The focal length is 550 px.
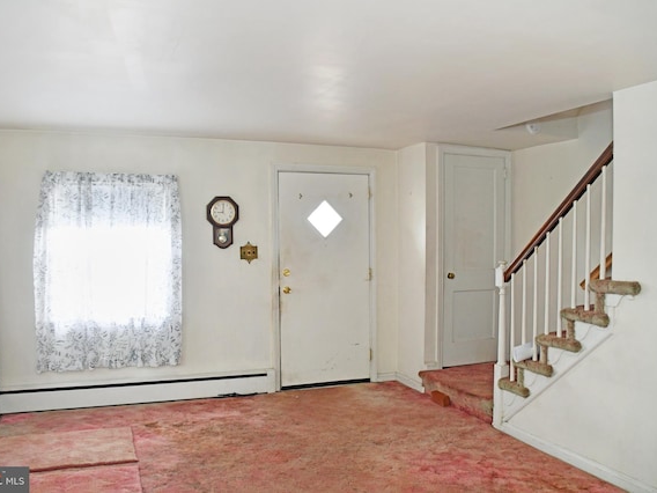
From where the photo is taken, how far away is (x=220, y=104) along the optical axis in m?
3.56

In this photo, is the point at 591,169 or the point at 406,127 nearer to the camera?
the point at 591,169

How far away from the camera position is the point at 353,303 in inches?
210

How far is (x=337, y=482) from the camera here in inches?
126

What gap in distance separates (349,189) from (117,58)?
2.99 m

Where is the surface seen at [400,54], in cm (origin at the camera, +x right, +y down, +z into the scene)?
(34, -91, 259)

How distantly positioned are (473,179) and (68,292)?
3.74 meters

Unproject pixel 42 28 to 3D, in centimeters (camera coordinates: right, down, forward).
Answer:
(-118, -90, 223)

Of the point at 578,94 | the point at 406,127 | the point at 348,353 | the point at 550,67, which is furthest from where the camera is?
the point at 348,353

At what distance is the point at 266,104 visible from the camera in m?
3.56

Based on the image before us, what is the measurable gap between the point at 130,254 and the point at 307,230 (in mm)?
1592

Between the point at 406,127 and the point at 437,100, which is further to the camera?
the point at 406,127

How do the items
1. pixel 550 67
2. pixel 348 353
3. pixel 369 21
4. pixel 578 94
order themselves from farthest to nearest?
pixel 348 353, pixel 578 94, pixel 550 67, pixel 369 21

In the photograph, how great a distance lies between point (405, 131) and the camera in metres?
4.49

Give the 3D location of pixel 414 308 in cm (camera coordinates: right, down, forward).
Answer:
(82, 59, 520)

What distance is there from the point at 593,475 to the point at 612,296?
107cm

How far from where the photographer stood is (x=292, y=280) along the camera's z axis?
5116 mm

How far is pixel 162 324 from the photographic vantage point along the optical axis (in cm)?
467

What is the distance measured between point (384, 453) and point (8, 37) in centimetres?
314

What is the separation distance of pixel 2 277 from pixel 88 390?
1.16 metres

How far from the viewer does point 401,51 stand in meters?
2.54

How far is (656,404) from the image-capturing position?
2969 mm

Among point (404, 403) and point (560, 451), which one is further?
point (404, 403)
